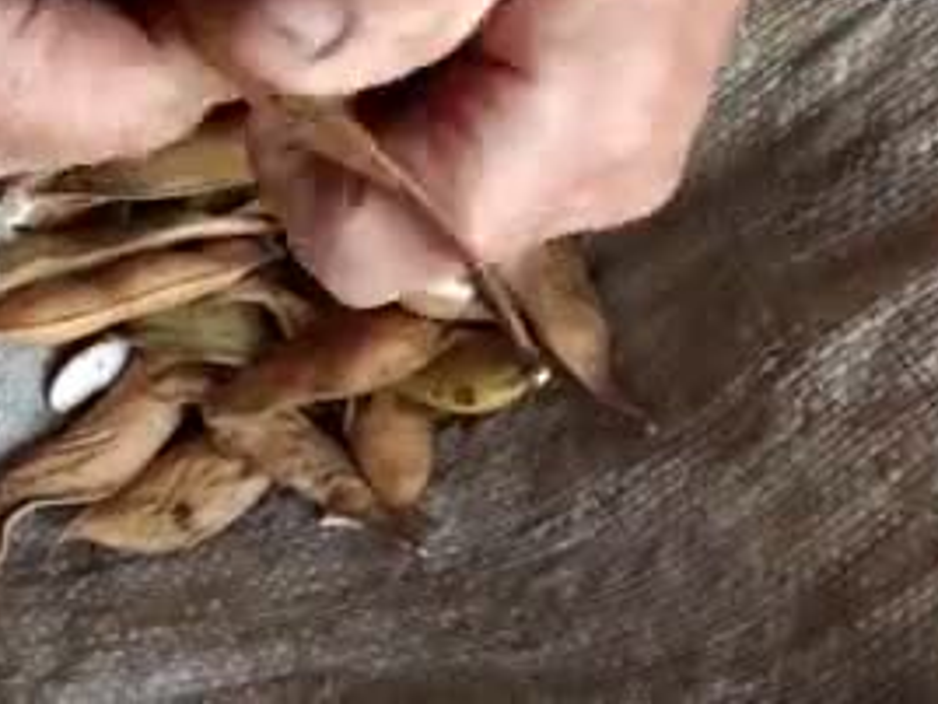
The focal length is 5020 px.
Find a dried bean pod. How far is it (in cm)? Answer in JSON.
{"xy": [173, 502], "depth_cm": 106.5}
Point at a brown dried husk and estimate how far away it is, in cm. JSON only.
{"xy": [8, 274], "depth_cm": 104.8}
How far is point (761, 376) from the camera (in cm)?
102.6
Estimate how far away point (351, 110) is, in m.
0.894
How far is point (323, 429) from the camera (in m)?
1.076
